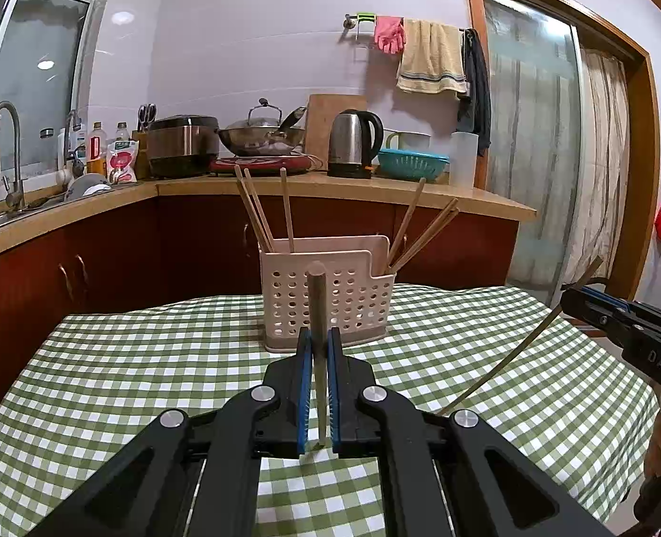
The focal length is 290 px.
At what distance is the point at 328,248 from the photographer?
0.413 meters

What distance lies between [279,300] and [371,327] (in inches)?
5.67

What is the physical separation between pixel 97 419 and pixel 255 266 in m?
0.646

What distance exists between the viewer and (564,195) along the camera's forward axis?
4.298 ft

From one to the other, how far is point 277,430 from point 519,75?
1.909 m

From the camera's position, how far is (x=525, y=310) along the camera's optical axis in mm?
524

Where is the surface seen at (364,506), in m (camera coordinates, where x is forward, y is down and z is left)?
(0.187, 0.203, -0.031)

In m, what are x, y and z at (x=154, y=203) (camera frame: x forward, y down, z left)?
(0.790, -0.205, 0.555)

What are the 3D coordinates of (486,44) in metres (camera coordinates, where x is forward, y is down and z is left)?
(0.893, -1.010, -0.724)

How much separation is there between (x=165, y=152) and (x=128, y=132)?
394mm

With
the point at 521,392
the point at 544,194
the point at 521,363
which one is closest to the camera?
the point at 521,392

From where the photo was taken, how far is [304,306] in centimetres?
37.3

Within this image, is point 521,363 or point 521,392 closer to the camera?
point 521,392

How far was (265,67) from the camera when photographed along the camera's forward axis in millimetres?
1105

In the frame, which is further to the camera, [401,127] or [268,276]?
[401,127]

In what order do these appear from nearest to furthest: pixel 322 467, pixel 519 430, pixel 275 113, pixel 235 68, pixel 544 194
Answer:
pixel 322 467, pixel 519 430, pixel 275 113, pixel 235 68, pixel 544 194

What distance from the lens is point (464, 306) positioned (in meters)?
0.535

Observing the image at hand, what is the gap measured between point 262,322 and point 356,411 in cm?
40.2

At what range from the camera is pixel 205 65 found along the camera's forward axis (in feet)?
3.672

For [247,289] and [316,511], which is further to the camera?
[247,289]

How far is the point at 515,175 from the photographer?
4.431 feet

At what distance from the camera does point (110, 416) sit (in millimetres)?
231

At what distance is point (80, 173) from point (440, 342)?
1.288 meters
